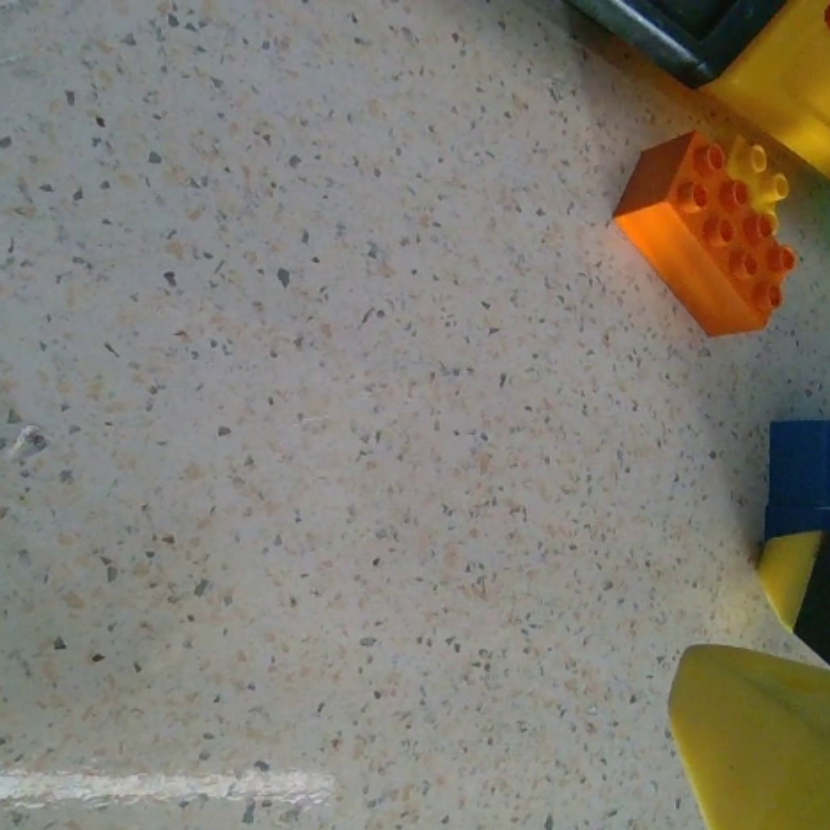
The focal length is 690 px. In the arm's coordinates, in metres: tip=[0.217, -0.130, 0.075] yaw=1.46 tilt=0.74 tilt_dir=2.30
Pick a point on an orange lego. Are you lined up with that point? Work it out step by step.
Orange lego: pixel (690, 217)
Where the gripper would land if it went straight down: (171, 595)
Error right in the image ≈ 0.157 m
Error up in the image ≈ 0.105 m
Image right, in the arm's axes = (cos(yaw), sin(yaw)) = (cos(1.46), sin(1.46)) = (0.111, 0.994)
Image up, in the arm's axes = (-sin(yaw), cos(yaw)) = (-0.994, 0.111)
Move = error right × image right + error up × image up = 0.157 × (0.111, 0.994) + 0.105 × (-0.994, 0.111) = (-0.087, 0.168) m
New position = tip + move = (0.217, -0.130) + (-0.087, 0.168) = (0.130, 0.038) m
Distance to move = √((-0.087)² + 0.168²) = 0.189 m
Lined up (within 0.02 m)? 0.189 ≥ 0.02, so no
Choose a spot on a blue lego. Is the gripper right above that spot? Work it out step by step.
Blue lego: pixel (827, 465)
Where the gripper would land if it went straight down: (171, 595)
Error right in the image ≈ 0.236 m
Error up in the image ≈ 0.027 m
Image right, in the arm's axes = (cos(yaw), sin(yaw)) = (cos(1.46), sin(1.46)) = (0.111, 0.994)
Image up, in the arm's axes = (-sin(yaw), cos(yaw)) = (-0.994, 0.111)
Move = error right × image right + error up × image up = 0.236 × (0.111, 0.994) + 0.027 × (-0.994, 0.111) = (-0.001, 0.238) m
New position = tip + move = (0.217, -0.130) + (-0.001, 0.238) = (0.216, 0.108) m
Distance to move = √((-0.001)² + 0.238²) = 0.238 m
Lined up (within 0.02 m)? 0.238 ≥ 0.02, so no
